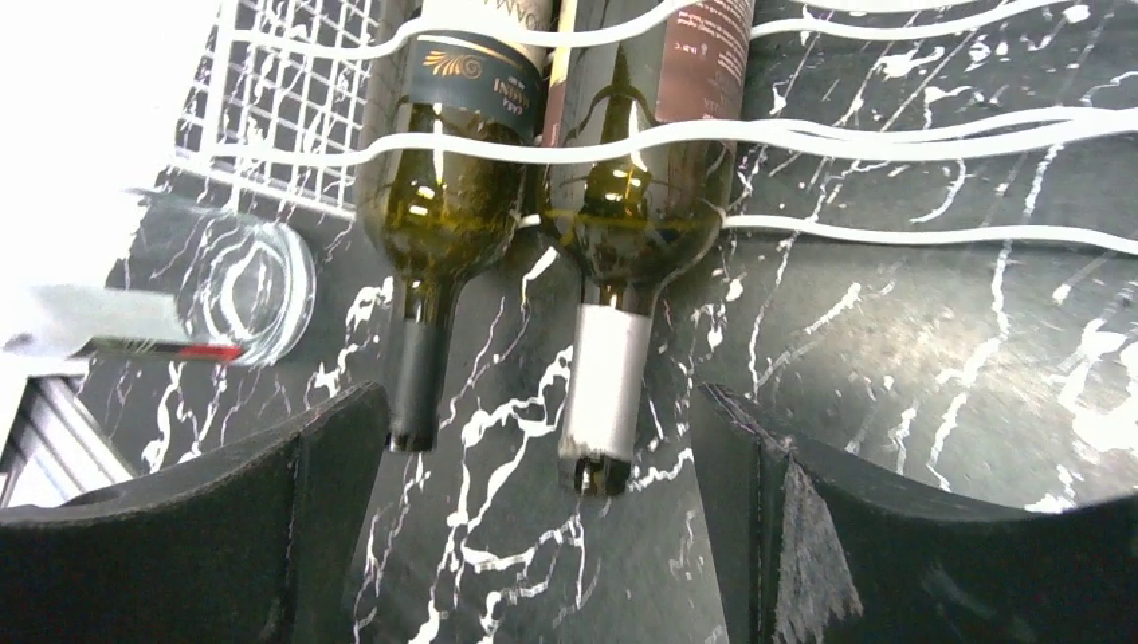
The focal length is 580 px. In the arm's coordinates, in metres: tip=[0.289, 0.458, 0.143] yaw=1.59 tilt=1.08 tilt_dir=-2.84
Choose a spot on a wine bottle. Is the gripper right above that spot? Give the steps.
Wine bottle: at (436, 200)
Where the gripper would land: (637, 400)
Error right in the picture ≈ -0.075 m
Error up in the picture ≈ 0.081 m
Picture right, in the arm's axes = (cos(yaw), sin(yaw)) = (cos(1.59), sin(1.59)) = (-0.019, 1.000)
Picture up, in the arm's axes = (-sin(yaw), cos(yaw)) = (-1.000, -0.019)
Move = error right × picture right + error up × picture up = -0.075 × (-0.019, 1.000) + 0.081 × (-1.000, -0.019) = (-0.080, -0.077) m
New position = tip + move = (0.289, 0.458) + (-0.080, -0.077) = (0.209, 0.381) m
Distance to move = √((-0.080)² + (-0.077)²) = 0.111 m
Lined up (within 0.02 m)? 0.111 ≥ 0.02, so no
